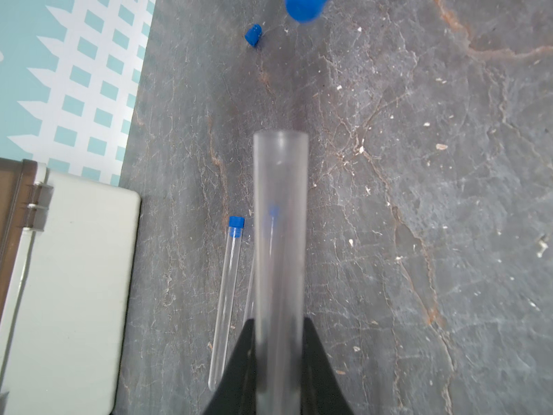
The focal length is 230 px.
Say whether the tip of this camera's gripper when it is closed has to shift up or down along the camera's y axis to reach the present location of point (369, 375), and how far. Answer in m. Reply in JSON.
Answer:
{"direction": "down", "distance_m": 0.060}

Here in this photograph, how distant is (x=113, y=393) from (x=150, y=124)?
408 millimetres

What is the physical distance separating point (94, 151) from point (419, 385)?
0.618m

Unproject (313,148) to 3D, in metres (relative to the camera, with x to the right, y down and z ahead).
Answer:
(0.035, -0.052, 0.217)

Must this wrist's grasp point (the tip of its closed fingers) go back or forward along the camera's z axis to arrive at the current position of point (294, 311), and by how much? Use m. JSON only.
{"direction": "back", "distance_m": 0.028}

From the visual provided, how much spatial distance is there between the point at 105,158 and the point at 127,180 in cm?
10.1

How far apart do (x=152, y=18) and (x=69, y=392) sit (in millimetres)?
683

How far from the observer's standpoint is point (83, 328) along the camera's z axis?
1.019ft

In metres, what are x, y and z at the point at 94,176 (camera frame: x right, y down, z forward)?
(-0.379, -0.061, 0.484)

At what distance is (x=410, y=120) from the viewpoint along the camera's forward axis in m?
0.172

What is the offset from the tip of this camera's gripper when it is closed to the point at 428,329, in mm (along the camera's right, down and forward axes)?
(95, 23, 50)

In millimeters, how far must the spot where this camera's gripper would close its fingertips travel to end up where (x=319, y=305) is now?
103

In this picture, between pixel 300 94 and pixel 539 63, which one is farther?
pixel 300 94

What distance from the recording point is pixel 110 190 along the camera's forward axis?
1.168ft

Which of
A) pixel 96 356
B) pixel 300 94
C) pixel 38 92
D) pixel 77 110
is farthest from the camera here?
pixel 77 110

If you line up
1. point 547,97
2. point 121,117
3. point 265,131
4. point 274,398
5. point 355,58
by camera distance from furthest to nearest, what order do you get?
point 121,117 → point 265,131 → point 355,58 → point 547,97 → point 274,398

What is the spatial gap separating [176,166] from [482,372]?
0.380 meters

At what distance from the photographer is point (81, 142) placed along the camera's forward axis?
0.467 m

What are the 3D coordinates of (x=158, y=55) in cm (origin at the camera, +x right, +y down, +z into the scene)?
(-24.7, -29.7, 47.8)

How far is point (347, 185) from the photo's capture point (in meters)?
0.192

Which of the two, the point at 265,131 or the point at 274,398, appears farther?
the point at 265,131

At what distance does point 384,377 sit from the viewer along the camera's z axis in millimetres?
157

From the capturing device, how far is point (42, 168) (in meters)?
0.291

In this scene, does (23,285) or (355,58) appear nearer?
(355,58)

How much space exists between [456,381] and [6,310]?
0.413m

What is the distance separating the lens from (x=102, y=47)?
499 mm

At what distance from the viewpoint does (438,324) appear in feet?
0.474
